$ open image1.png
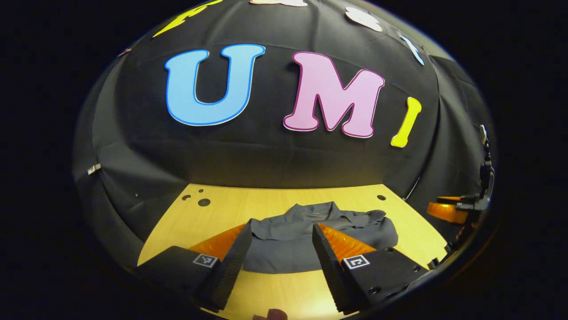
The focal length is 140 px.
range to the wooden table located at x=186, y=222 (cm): 37.6
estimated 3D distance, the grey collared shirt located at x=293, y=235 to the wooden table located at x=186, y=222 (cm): 37.4
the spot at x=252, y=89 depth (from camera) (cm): 34.7
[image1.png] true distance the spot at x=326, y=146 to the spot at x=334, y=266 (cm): 47.2
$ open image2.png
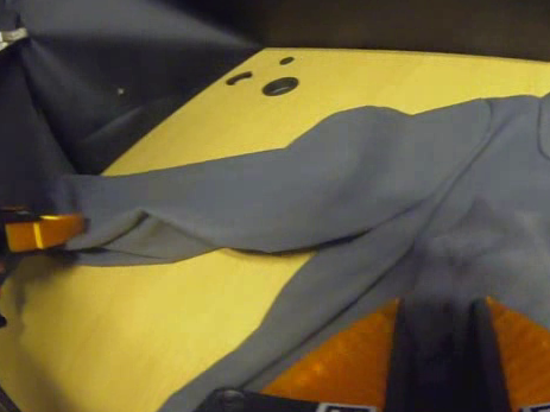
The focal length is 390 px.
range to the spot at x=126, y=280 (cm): 34.2
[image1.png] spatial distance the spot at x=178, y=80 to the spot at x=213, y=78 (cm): 12.1
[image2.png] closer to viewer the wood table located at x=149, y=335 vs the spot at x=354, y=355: spot at x=354, y=355
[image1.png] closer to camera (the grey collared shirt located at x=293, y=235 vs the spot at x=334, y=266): spot at x=334, y=266
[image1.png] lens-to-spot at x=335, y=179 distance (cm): 62.1
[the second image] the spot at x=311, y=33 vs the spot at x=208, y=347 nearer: spot at x=208, y=347
